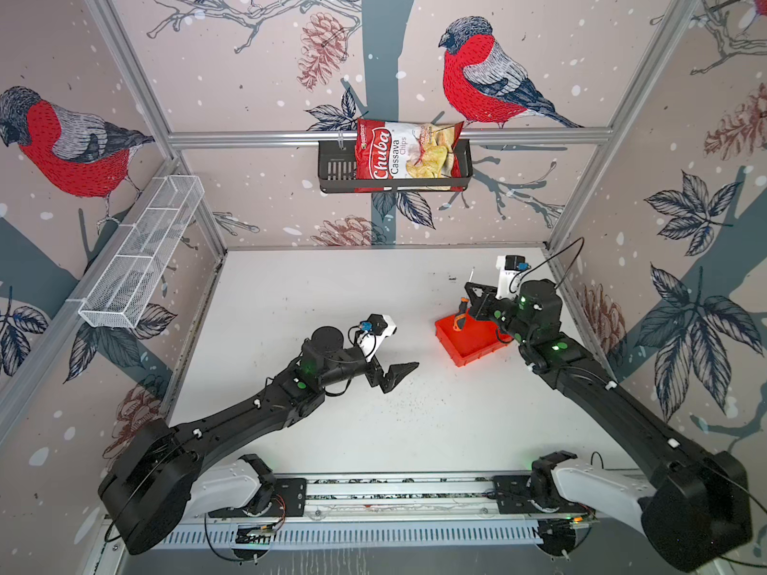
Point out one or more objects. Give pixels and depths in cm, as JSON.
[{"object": "red cassava chips bag", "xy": [403, 154], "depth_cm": 89.0}]
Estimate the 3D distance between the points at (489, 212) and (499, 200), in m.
0.055
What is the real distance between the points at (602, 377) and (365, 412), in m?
0.535
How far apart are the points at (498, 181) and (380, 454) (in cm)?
85.5
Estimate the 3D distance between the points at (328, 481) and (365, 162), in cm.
77.0
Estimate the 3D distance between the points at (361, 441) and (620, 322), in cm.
76.0
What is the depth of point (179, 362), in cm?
101.4
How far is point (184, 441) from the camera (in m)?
0.443
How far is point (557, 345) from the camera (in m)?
0.591
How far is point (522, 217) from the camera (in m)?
1.190
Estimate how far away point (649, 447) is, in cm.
43.6
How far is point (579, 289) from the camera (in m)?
1.127
